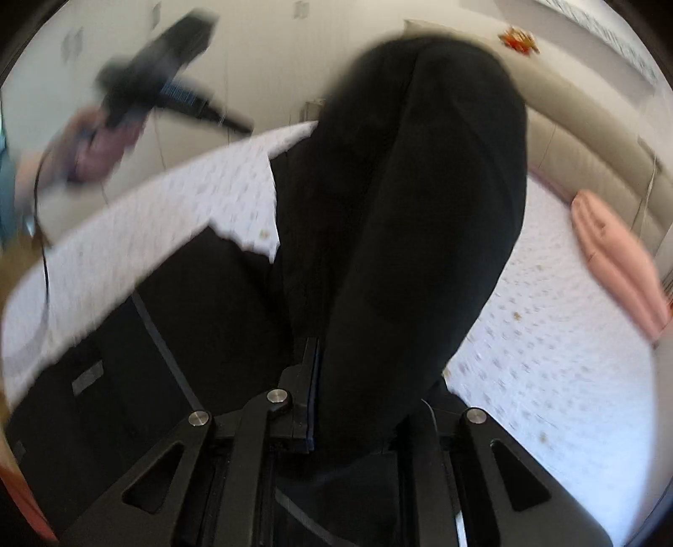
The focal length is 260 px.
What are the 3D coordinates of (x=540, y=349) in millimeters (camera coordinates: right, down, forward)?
(391, 137, 369)

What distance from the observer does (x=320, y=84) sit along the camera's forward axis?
1.488 meters

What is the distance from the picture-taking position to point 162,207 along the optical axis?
0.463 m

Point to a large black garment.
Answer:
(412, 202)

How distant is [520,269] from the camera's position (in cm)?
50.3

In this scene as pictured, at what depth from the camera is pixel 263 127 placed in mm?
1429

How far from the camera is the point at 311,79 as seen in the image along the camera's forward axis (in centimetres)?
140.1

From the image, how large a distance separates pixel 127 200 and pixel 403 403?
0.708 meters

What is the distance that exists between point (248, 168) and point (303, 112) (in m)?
1.337

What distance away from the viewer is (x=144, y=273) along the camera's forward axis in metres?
0.355

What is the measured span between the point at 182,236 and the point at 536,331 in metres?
0.710

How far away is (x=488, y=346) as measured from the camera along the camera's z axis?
36.3cm

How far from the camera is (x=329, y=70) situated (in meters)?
1.430

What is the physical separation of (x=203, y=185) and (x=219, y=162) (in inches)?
4.70

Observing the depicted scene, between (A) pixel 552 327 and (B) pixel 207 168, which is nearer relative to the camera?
(A) pixel 552 327

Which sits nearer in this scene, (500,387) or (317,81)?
(500,387)

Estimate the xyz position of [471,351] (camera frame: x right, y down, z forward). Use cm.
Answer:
(21.1, 11.6, 35.4)
